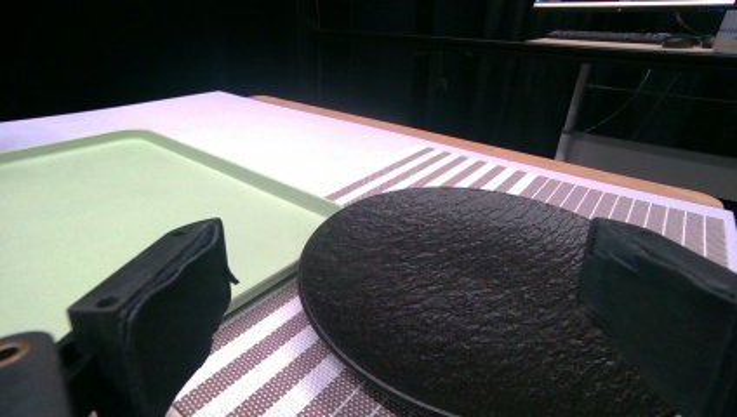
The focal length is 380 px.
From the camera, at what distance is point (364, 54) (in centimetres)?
207.4

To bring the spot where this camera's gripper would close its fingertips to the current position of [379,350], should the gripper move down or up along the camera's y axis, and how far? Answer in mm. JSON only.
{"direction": "down", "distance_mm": 56}

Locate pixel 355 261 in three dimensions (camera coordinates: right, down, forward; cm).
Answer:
(-0.8, 3.3, 23.1)

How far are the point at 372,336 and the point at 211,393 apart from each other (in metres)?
0.075

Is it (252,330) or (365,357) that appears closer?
(365,357)

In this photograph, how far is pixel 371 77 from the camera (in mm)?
2106

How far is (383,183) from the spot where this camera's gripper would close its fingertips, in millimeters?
259

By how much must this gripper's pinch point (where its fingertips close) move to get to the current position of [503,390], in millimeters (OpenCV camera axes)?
(46, 67, 40)

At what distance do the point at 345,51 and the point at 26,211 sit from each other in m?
1.896

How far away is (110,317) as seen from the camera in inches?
2.20

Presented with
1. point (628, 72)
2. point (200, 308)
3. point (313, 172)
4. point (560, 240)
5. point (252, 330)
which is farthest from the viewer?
point (628, 72)

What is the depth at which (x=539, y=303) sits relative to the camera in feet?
0.679

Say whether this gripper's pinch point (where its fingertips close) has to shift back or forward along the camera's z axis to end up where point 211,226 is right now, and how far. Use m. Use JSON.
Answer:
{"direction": "back", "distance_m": 0.028}

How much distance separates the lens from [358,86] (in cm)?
215.5

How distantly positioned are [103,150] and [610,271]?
1.679 feet

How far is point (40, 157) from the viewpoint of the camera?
40.8cm

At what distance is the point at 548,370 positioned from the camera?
16.4 cm

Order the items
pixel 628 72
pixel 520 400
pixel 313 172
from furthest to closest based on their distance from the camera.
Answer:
pixel 628 72, pixel 313 172, pixel 520 400

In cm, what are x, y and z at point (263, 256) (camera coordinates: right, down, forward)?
(-7.0, 3.2, 25.2)

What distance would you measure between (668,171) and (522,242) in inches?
56.55

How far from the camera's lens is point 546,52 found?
1.072 meters

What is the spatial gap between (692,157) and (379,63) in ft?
4.721

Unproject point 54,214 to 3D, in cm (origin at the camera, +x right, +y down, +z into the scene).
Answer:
(-24.9, 0.5, 29.8)

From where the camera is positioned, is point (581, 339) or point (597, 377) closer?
point (597, 377)

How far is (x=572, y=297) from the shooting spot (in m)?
0.210

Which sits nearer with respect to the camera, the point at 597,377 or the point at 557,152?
the point at 597,377

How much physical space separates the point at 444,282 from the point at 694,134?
1.685 m
